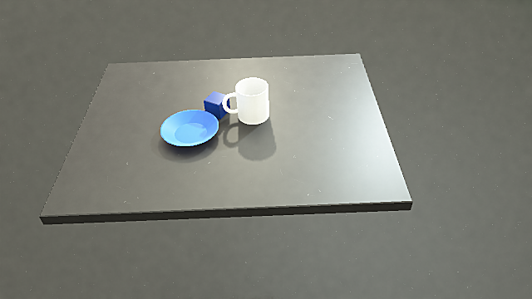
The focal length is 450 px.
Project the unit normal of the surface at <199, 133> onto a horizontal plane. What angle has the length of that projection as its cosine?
~89 deg.
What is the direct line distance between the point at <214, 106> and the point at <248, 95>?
~0.098 meters.
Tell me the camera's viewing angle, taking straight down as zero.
~48 deg.
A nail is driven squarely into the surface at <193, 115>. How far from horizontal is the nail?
~57 deg.
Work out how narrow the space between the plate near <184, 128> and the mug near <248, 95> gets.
~0.030 meters.
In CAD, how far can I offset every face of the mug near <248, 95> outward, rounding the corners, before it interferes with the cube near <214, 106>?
~0.007 meters.
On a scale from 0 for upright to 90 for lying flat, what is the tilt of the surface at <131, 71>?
~90 deg.
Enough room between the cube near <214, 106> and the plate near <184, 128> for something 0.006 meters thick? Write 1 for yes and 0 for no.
1
